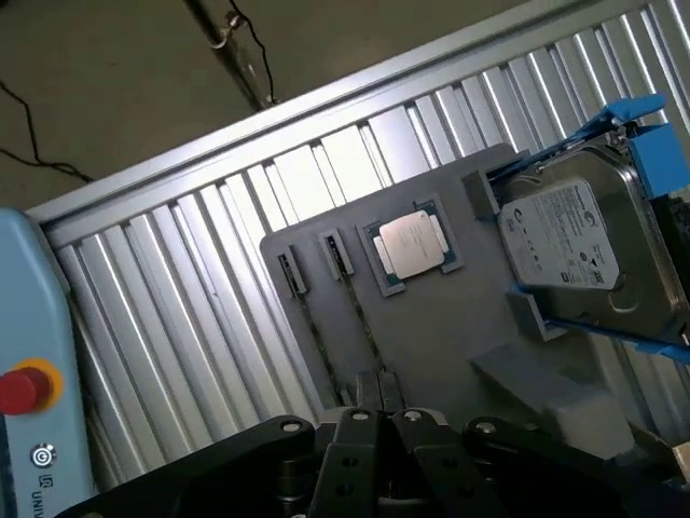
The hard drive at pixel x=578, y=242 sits 0.23 meters from the camera.
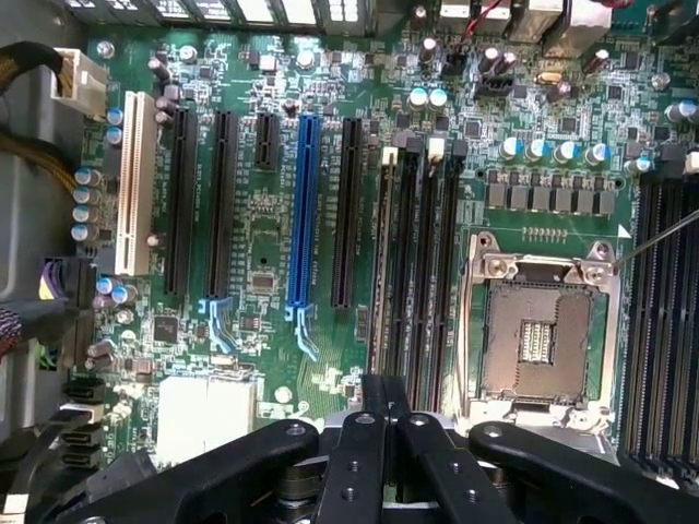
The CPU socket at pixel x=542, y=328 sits 0.21 meters from the camera.
